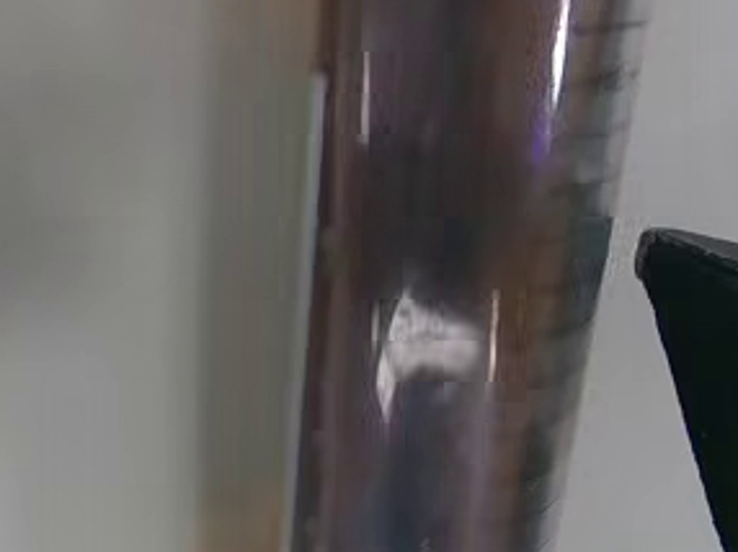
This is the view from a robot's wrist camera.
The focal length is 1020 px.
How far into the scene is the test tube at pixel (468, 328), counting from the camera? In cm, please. about 9.9 centimeters
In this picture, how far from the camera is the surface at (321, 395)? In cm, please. about 10.6 centimeters
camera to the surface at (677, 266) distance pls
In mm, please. about 100 millimeters
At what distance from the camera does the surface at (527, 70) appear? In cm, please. about 9.3 centimeters
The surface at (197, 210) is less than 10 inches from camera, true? yes
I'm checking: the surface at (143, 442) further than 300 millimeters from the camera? no
